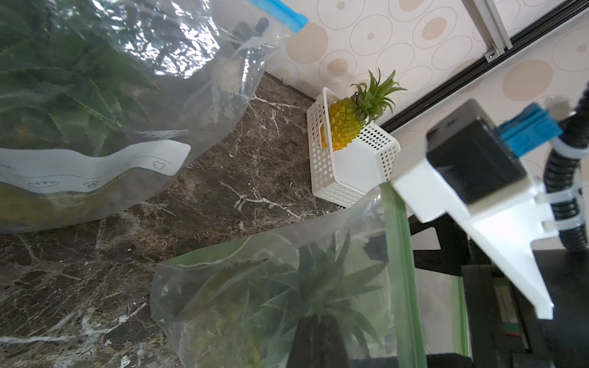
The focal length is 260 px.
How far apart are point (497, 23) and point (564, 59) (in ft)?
0.608

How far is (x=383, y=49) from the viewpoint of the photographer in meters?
0.664

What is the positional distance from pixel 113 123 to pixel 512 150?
0.216 meters

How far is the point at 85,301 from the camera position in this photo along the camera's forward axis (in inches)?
11.47

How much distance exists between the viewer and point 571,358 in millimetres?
110

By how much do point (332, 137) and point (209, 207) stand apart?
1.092ft

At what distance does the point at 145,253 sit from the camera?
34.1 cm

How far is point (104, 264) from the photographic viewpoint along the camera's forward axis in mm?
312

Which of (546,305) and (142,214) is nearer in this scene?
(546,305)

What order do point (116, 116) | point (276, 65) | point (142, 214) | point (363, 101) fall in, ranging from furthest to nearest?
point (276, 65), point (363, 101), point (142, 214), point (116, 116)

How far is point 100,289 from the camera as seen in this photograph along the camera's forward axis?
0.989 feet

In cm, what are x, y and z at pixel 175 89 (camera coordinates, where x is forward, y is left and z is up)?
(17.7, 7.6, 5.8)

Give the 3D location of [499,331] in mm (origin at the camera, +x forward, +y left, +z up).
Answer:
(109, -91, -61)

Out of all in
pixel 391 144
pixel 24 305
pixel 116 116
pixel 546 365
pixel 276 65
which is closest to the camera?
pixel 546 365

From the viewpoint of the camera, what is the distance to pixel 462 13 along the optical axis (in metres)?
0.591

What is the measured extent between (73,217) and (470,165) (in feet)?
1.094

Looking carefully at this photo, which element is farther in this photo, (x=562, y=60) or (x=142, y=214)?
(x=562, y=60)

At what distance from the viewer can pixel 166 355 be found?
1.032 feet

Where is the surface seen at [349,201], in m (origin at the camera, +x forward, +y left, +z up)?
(0.616, -0.133, -0.039)

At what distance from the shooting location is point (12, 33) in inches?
5.04

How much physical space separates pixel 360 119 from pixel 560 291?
50.7 cm

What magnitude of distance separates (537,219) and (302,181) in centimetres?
47.4

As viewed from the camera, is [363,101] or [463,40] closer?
[363,101]
